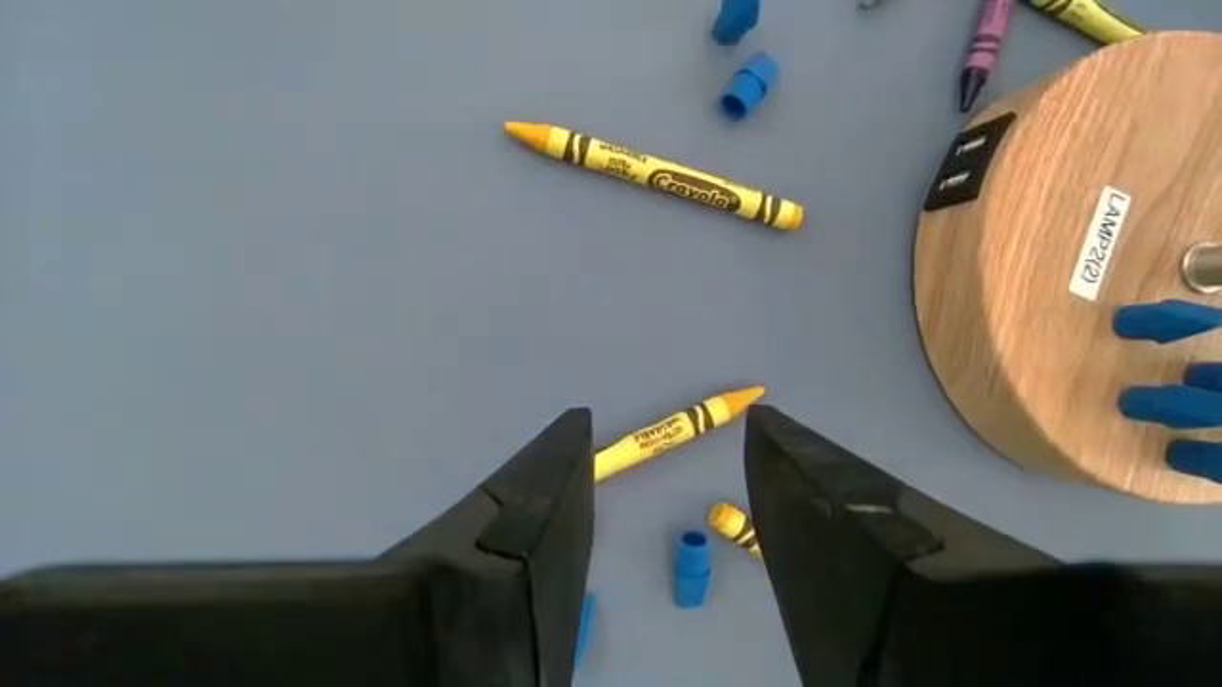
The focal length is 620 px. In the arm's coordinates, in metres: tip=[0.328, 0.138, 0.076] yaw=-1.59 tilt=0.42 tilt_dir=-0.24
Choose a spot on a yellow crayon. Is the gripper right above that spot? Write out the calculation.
Yellow crayon: pixel (569, 145)
Going straight down, the gripper lands at: (617, 414)
Offset right in the picture ≈ -0.015 m
Offset up in the picture ≈ 0.079 m
Picture right, in the arm's axes = (cos(yaw), sin(yaw)) = (cos(-1.59), sin(-1.59)) = (-0.019, -1.000)
Picture up, in the arm's axes = (-sin(yaw), cos(yaw)) = (1.000, -0.019)
Move = offset right · picture right + offset up · picture up = -0.015 · (-0.019, -1.000) + 0.079 · (1.000, -0.019) = (0.079, 0.013) m
Goal = tip + move = (0.328, 0.138) + (0.079, 0.013) = (0.407, 0.151) m
Length of the move = √(0.079² + 0.013²) = 0.080 m
Lined up (within 0.02 m)? 0.080 ≥ 0.02, so no
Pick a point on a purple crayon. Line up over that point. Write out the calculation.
Purple crayon: pixel (978, 56)
Going straight down, the gripper lands at: (617, 414)
Offset right in the picture ≈ 0.118 m
Offset up in the picture ≈ 0.115 m
Picture right, in the arm's axes = (cos(yaw), sin(yaw)) = (cos(-1.59), sin(-1.59)) = (-0.019, -1.000)
Picture up, in the arm's axes = (-sin(yaw), cos(yaw)) = (1.000, -0.019)
Move = offset right · picture right + offset up · picture up = 0.118 · (-0.019, -1.000) + 0.115 · (1.000, -0.019) = (0.113, -0.120) m
Goal = tip + move = (0.328, 0.138) + (0.113, -0.120) = (0.441, 0.018) m
Length of the move = √(0.113² + (-0.120)²) = 0.165 m
Lined up to begin with (within 0.02 m)? 0.165 ≥ 0.02, so no
